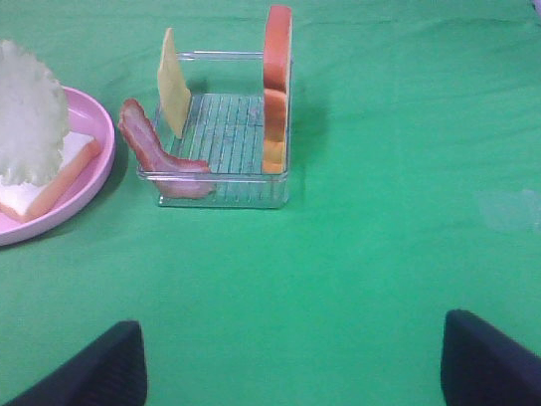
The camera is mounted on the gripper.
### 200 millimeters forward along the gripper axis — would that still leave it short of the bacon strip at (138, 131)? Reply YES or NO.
YES.

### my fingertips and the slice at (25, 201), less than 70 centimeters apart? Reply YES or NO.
YES.

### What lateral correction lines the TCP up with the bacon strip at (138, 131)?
4.8 inches to the left or so.

